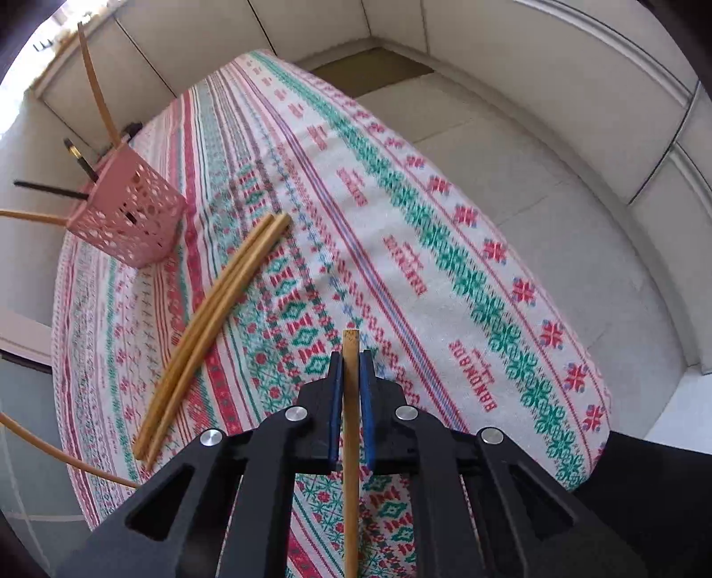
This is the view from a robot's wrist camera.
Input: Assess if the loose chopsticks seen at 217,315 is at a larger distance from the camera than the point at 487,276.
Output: Yes.
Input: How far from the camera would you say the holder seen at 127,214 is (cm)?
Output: Roughly 16.0 centimetres.
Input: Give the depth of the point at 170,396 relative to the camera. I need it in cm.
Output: Roughly 17.3 centimetres.
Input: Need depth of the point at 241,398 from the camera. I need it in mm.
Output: Roughly 163 millimetres.
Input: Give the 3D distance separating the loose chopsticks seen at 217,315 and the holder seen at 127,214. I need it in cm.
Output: Roughly 11.9 centimetres.
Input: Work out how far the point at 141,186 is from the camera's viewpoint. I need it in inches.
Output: Roughly 6.7 inches.
